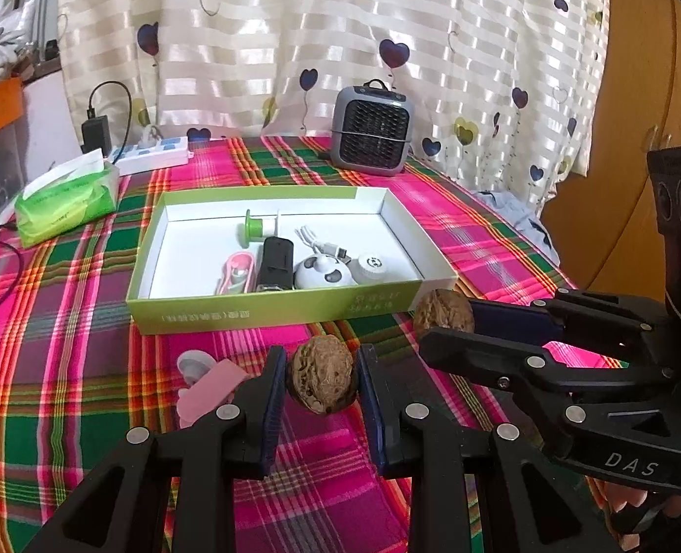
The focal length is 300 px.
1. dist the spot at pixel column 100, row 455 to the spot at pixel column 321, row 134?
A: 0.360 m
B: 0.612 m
B: 0.612 m
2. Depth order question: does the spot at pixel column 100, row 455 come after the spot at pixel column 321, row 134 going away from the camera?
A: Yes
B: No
B: No
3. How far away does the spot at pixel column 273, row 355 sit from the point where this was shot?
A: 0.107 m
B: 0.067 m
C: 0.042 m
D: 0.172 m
A: 0.107 m
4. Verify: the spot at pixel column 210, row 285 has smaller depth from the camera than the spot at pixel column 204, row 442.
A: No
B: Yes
A: No
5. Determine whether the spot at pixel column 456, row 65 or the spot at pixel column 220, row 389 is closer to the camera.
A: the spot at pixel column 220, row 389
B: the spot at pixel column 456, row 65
A: the spot at pixel column 220, row 389
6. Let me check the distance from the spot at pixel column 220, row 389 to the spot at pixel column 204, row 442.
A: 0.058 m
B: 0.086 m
B: 0.086 m
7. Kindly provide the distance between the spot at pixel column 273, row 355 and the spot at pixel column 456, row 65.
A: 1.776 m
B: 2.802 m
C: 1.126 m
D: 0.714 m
D: 0.714 m
